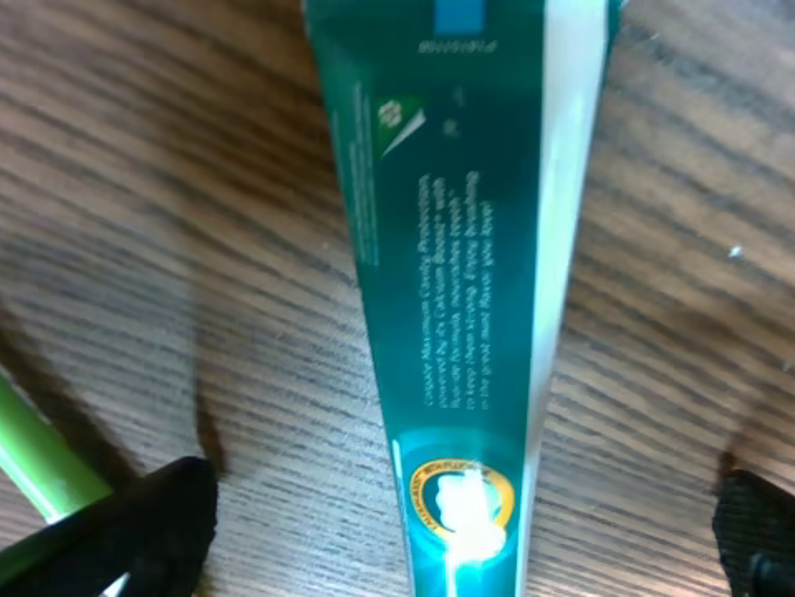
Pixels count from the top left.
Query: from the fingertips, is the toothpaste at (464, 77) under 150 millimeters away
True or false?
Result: True
